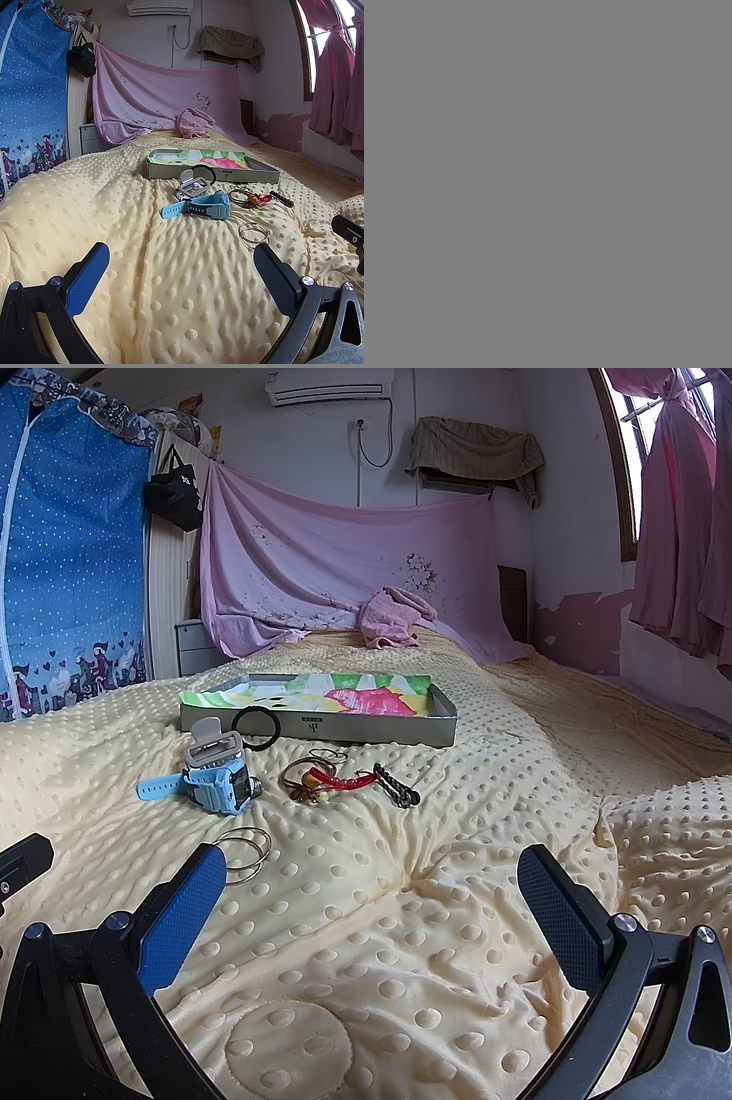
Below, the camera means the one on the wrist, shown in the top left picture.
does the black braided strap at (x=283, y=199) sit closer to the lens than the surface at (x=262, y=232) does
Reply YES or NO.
NO.
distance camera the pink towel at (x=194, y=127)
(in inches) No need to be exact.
Roughly 55 in from the viewpoint.
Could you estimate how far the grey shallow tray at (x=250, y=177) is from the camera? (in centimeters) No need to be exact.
Somewhere near 40 cm.
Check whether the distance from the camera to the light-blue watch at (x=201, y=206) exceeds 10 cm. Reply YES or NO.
YES.
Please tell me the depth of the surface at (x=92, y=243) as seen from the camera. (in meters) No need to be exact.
I'd estimate 0.16 m.
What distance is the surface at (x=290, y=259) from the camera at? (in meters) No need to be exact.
I'd say 0.17 m.
